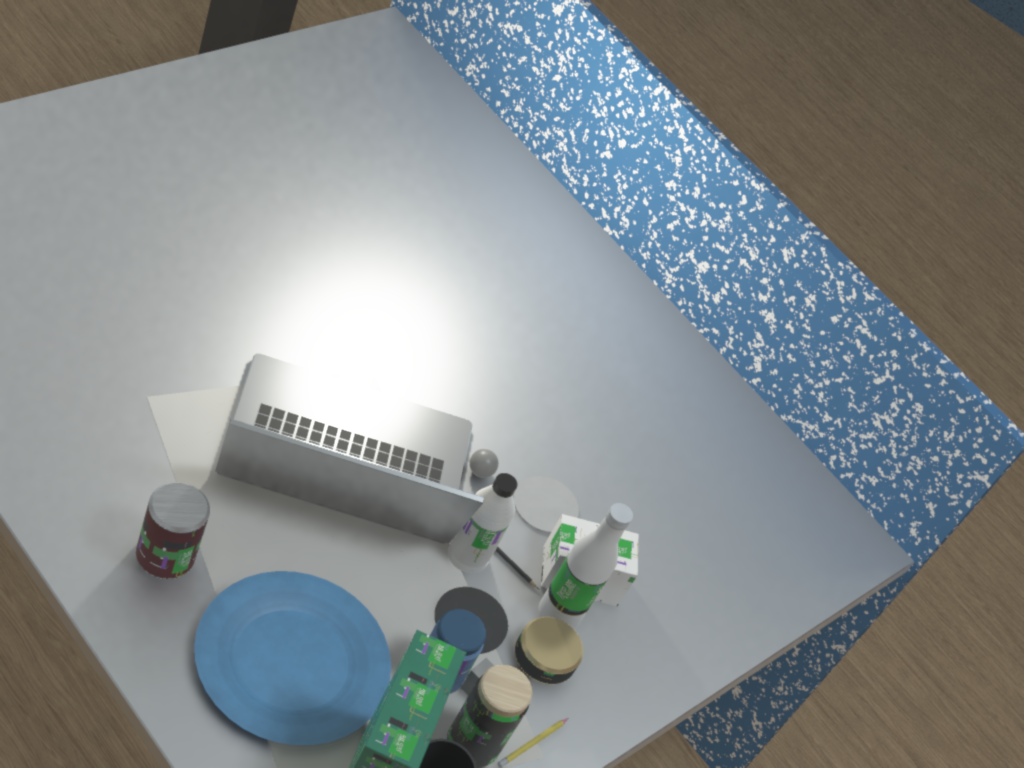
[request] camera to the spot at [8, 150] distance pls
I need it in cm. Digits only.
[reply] 247
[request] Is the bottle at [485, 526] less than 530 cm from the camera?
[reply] Yes.
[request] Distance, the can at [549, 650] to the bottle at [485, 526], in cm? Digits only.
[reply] 18
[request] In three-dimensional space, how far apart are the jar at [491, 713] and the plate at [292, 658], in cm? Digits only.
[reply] 27
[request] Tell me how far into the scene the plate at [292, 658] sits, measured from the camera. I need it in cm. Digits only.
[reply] 207
